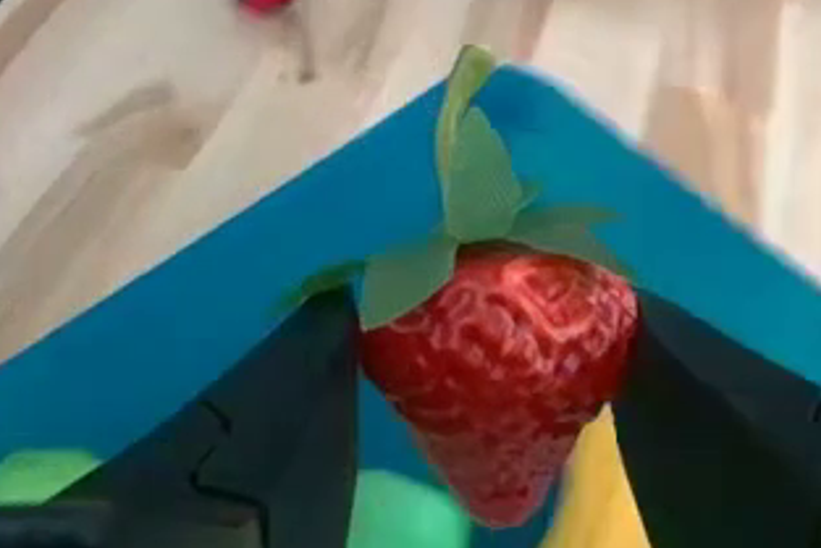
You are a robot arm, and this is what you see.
The red strawberry @ column 494, row 365 less wide than 1 centimetre? Reply YES or NO.
Answer: NO
